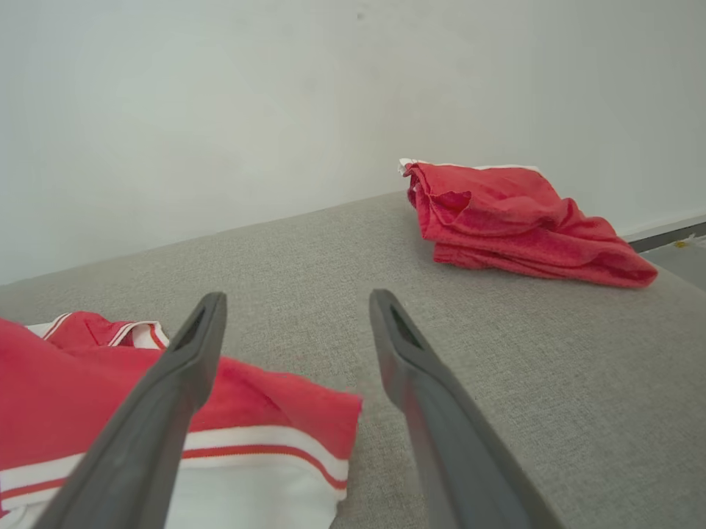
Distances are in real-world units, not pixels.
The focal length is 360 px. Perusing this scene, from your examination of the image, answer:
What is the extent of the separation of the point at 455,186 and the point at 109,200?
496mm

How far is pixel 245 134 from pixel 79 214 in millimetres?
281

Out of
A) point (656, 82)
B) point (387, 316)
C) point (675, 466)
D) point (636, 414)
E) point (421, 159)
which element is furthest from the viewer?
point (656, 82)

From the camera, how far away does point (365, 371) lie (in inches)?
8.31

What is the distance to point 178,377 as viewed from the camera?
0.075 metres

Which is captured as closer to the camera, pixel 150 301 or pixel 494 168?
pixel 150 301

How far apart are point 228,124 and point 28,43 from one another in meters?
0.264

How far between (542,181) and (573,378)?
0.765ft

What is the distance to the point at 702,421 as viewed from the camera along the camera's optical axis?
0.181 m

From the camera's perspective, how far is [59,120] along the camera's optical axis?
45.5cm

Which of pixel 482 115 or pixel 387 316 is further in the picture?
pixel 482 115

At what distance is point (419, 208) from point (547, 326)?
12.4cm

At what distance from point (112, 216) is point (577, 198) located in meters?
0.845

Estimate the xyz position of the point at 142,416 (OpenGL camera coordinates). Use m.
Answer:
(-0.041, -0.029, -0.063)

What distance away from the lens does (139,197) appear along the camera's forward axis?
0.522 metres

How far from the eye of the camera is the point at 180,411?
7.1cm

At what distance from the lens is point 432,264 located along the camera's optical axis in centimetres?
30.5

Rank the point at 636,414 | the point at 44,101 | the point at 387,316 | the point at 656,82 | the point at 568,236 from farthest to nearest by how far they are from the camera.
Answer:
the point at 656,82 > the point at 44,101 > the point at 568,236 > the point at 636,414 > the point at 387,316

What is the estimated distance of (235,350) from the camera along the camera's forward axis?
22.9 centimetres

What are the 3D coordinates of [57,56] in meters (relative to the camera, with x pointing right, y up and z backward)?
(-0.380, 0.271, -0.431)

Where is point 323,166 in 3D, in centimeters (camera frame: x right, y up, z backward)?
(-5.0, 15.7, -58.9)

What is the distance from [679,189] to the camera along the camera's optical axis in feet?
2.741

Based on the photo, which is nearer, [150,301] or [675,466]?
[675,466]
